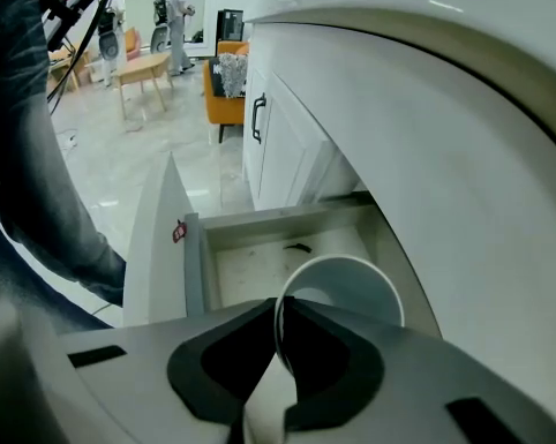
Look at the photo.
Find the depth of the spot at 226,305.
It's roughly 18.9 cm from the lens.
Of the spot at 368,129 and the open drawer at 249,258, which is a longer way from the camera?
The open drawer at 249,258 is deeper.
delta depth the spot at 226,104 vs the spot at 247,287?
My estimate is 70.9 cm.
